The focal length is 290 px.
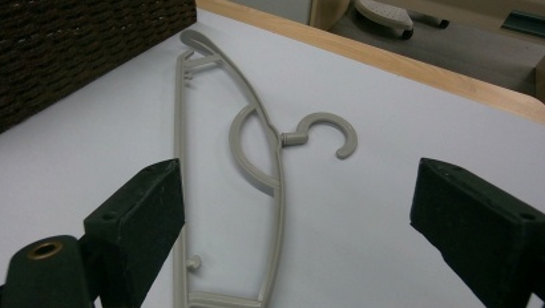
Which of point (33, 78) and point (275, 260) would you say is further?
point (33, 78)

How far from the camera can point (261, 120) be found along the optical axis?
1.056ft

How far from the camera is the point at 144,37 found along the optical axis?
1.283ft

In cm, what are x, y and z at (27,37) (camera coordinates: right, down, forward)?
(-23.6, -11.2, 27.7)

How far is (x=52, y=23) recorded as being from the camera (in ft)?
0.948

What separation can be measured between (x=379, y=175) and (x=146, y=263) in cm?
24.8

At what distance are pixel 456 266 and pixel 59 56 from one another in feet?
1.263

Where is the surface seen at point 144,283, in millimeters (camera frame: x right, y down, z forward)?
(-32, 32, 72)

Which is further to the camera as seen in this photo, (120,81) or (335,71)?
(335,71)

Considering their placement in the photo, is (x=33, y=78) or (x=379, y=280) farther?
(x=33, y=78)

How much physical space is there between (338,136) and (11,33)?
1.078ft

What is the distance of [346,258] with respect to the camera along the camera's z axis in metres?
0.225

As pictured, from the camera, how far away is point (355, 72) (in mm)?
392

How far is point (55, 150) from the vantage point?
0.922ft

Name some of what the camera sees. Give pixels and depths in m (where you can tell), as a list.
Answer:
- loose hanger (255, 162)
- tabletop (388, 195): 0.265 m

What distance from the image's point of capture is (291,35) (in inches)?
19.40

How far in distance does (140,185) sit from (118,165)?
223mm

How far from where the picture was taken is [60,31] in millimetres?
299
